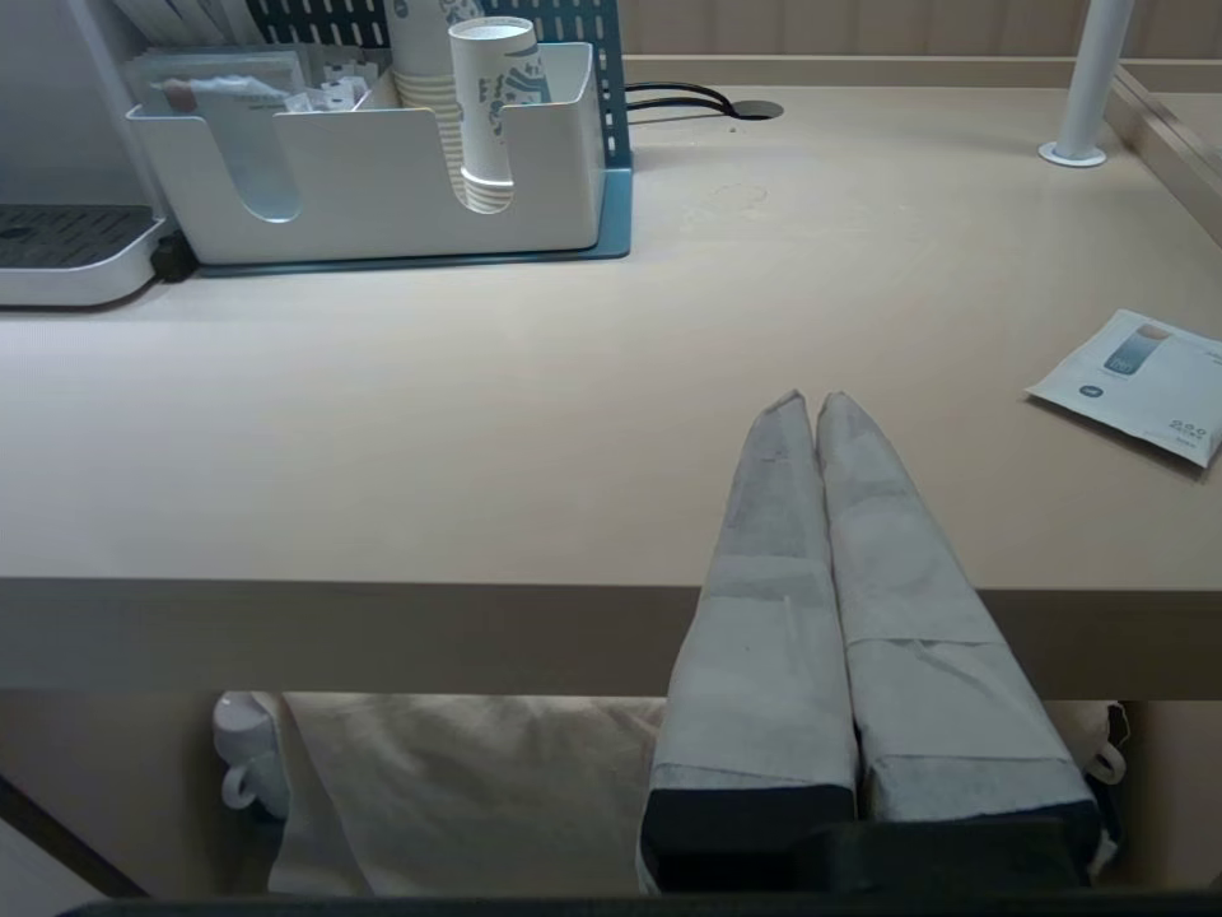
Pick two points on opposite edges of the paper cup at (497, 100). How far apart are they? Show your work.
Actual size: about 5.7 cm
Opposite edges: (460, 105), (550, 94)
Apparent size = sqrt((550 - 460)^2 + (105 - 94)^2) = 91 px
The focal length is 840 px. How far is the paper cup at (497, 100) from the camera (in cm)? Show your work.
Depth = focal length * actual size / apparent size = 840 * 5.7 / 91 = 52.6 cm
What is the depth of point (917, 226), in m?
0.616
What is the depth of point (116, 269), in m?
0.524
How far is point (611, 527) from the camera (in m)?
0.384
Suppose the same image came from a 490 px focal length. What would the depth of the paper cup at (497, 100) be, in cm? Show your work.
Depth = focal length * actual size / apparent size = 490 * 5.7 / 91 = 30.7 cm
